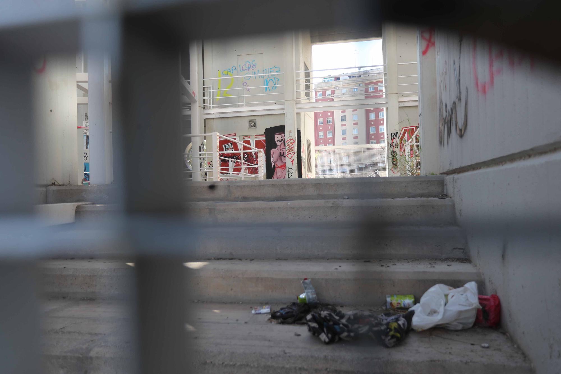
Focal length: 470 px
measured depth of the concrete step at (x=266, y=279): 2.5 metres
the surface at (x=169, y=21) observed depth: 0.7 metres
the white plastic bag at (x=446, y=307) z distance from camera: 2.1 metres
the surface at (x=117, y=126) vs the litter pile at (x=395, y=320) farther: the litter pile at (x=395, y=320)
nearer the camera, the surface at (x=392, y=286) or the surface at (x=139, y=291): the surface at (x=139, y=291)
